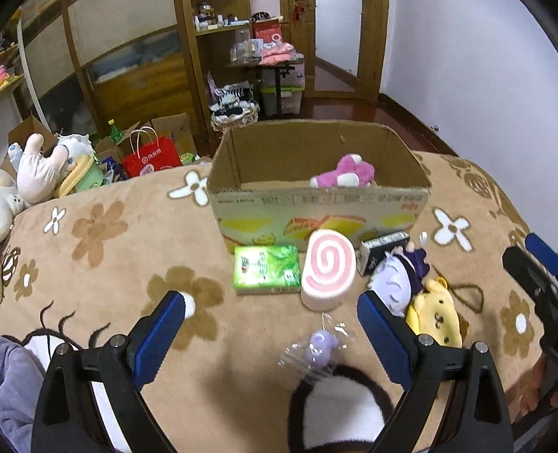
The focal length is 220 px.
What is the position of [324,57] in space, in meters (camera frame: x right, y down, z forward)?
(0.391, -1.412, 1.464)

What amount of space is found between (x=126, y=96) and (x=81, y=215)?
3.602 feet

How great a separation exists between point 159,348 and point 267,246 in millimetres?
193

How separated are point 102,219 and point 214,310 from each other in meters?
0.305

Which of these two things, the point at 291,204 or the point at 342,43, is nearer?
the point at 291,204

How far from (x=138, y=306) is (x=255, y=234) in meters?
0.186

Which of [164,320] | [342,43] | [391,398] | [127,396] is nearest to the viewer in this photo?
[127,396]

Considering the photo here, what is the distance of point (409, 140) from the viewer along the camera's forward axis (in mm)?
1368

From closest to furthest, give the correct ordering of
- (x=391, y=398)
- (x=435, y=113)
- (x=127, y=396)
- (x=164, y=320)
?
(x=127, y=396)
(x=164, y=320)
(x=391, y=398)
(x=435, y=113)

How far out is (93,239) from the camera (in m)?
0.306

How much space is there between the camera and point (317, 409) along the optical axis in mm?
169

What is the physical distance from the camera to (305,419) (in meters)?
0.163

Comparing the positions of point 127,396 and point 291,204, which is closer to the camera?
point 127,396

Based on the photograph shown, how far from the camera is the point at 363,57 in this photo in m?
1.424

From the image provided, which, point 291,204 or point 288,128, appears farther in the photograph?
point 288,128

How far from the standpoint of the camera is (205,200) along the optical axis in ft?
1.148

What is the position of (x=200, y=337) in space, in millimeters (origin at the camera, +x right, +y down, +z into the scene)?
(-86, 124, 218)

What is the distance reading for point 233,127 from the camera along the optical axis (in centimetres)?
28.8

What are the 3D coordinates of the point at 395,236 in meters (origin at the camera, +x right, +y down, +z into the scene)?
(0.139, 0.012, 0.243)

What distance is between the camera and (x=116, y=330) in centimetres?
21.4

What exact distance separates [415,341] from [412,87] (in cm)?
198.6

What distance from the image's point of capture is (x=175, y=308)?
9.3 centimetres

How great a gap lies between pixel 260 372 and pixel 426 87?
1.900m
